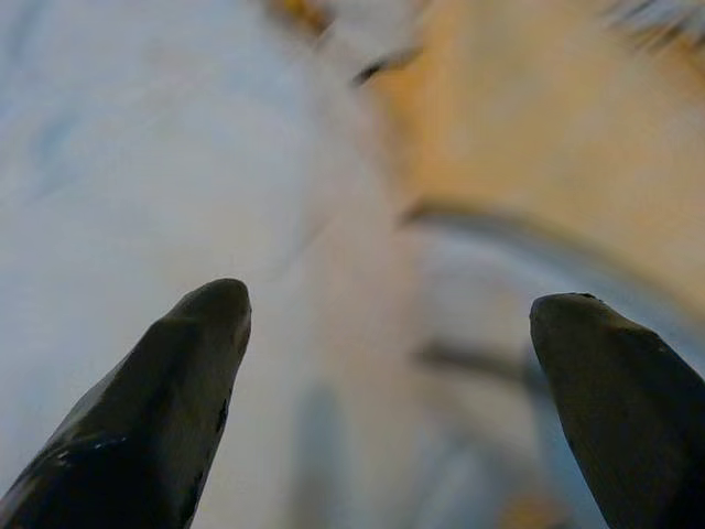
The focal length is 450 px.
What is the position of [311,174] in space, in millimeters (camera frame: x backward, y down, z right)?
(-208, -42, -21)

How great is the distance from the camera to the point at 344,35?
0.269m

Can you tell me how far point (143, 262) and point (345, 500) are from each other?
0.119 metres

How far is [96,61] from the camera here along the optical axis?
0.256 m

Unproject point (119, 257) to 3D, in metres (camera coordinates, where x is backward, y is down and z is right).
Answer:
(-0.181, -0.003, -0.097)

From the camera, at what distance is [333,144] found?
8.59 inches

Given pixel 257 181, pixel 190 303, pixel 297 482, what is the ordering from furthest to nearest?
pixel 257 181
pixel 297 482
pixel 190 303

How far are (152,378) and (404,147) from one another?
6.95 inches

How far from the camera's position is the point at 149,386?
6.3 centimetres

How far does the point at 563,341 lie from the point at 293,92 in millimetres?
201

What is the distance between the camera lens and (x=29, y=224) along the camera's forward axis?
18.9 centimetres

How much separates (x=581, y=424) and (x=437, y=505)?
82mm

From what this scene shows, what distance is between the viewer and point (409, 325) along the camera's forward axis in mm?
171

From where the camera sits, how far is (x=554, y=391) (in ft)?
0.301

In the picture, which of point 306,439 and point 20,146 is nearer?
point 306,439

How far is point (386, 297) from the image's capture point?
0.176 meters

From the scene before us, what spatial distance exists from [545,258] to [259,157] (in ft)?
0.447

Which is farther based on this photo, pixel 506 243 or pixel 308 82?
pixel 308 82

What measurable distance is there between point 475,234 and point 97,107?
204 millimetres

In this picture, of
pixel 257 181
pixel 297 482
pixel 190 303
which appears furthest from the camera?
pixel 257 181

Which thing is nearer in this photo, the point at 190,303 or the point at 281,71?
the point at 190,303

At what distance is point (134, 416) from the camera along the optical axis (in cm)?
5.9

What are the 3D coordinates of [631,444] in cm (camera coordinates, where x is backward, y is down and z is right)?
(-6.7, 2.7, 4.1)
